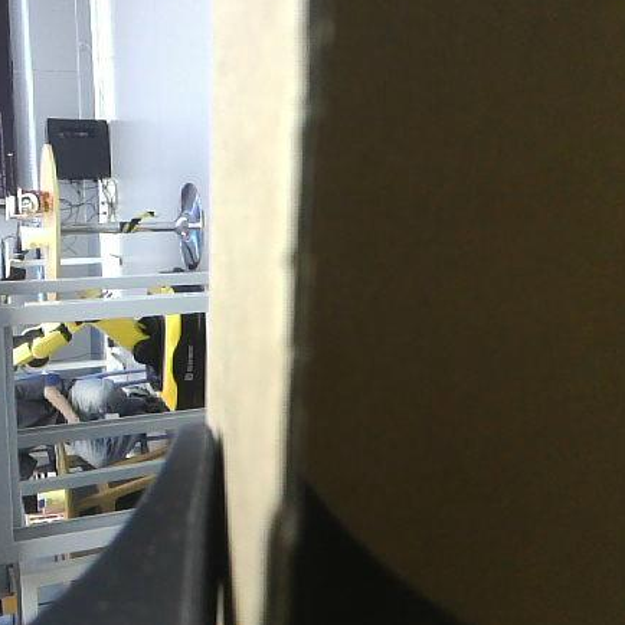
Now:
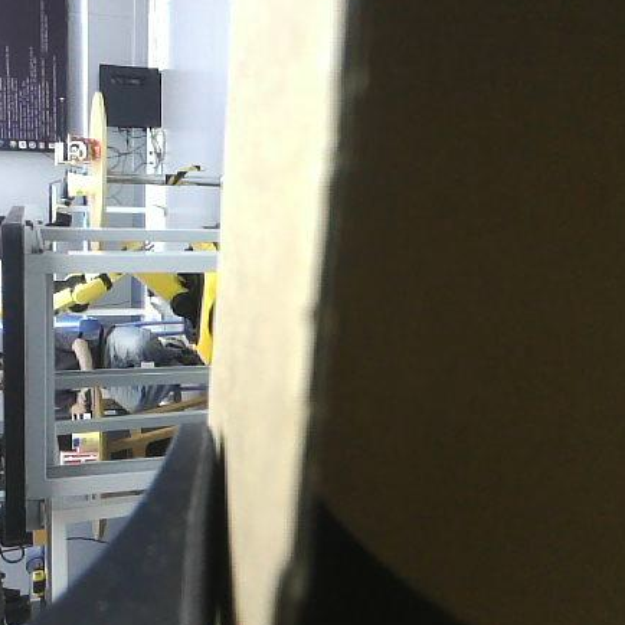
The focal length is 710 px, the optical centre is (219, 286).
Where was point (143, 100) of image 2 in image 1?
[92, 151]
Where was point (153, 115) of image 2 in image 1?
[103, 166]
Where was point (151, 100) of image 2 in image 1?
[101, 151]
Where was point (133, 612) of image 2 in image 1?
on the gripper
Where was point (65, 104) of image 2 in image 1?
[13, 160]
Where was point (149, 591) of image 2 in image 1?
on the gripper
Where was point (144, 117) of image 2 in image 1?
[95, 168]
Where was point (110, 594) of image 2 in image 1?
on the gripper
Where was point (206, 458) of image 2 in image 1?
on the gripper
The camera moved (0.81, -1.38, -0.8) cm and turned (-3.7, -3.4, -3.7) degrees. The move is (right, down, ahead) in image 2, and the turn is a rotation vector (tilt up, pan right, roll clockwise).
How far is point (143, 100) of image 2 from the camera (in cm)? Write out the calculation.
Same point in image 1: (92, 151)
Lens distortion: small
Without the rotation = (92, 151) rotated by (3.7, 3.4, 3.7) degrees = (144, 98)
Parallax in y = 98 - 100 = -2 px, too small to triangulate
Estimated depth ≈ 545.6 cm
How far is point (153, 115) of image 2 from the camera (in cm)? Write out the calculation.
Same point in image 1: (103, 166)
Lens distortion: small
Without the rotation = (103, 166) rotated by (3.7, 3.4, 3.7) degrees = (154, 113)
Parallax in y = 113 - 115 = -2 px, too small to triangulate
Estimated depth ≈ 548.2 cm
